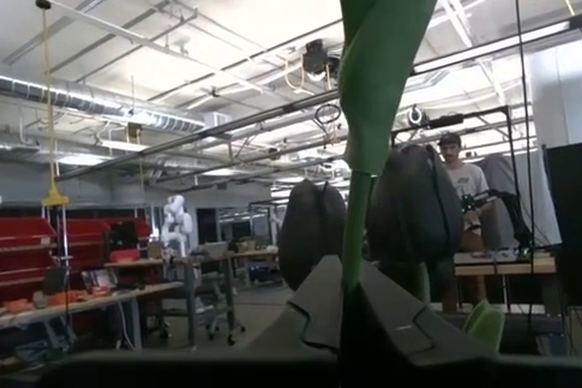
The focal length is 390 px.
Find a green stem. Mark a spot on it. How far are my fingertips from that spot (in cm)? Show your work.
Where the fingertips would meet: at (348, 269), depth ≈ 10.9 cm
Green stem: at (360, 178), depth ≈ 9.0 cm
Forward = object depth − fingertip depth = 9.0 − 10.9 = -1.9 cm
Right of the fingertips ≈ 0.1 cm
Down from the fingertips ≈ -2.4 cm
Straight-line distance = √(forward² + right² + down²) = √((-1.9)² + 0.1² + (-2.4)²) = 3.1 cm
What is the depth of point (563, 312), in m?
2.033
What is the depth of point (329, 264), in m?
0.098
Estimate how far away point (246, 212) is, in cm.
533.3
